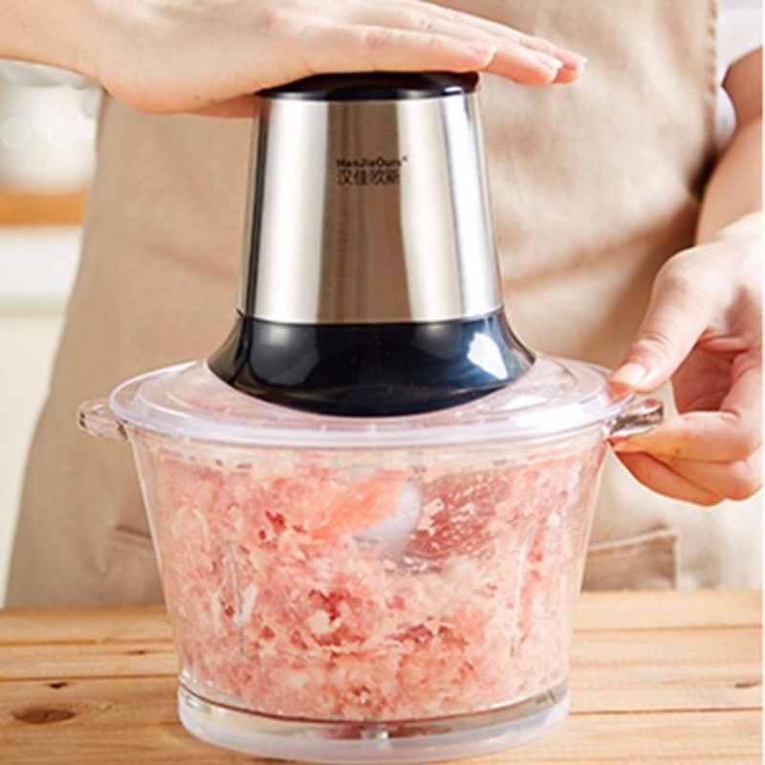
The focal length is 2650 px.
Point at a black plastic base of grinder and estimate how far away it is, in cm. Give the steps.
Pixel: (372, 365)
Edges: (211, 365), (533, 360)
Size in the image = √((533 - 211)² + (365 - 360)²) = 322 px
True size ≈ 11.9 cm
Distance = focal length · true size / size in the image = 2650 · 11.9 / 322 = 97.9 cm
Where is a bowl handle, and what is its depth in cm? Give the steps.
Pixel: (637, 419)
Edges: (608, 435), (663, 404)
Size in the image = √((663 - 608)² + (435 - 404)²) = 63 px
True size ≈ 2.4 cm
Distance = focal length · true size / size in the image = 2650 · 2.4 / 63 = 101.0 cm
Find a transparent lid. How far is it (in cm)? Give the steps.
Pixel: (294, 428)
Edges: (118, 413), (626, 405)
Size in the image = √((626 - 118)² + (413 - 405)²) = 508 px
True size ≈ 19.0 cm
Distance = focal length · true size / size in the image = 2650 · 19.0 / 508 = 99.1 cm
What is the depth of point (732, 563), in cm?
134.8
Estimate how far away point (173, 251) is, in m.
1.311
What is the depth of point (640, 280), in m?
1.301
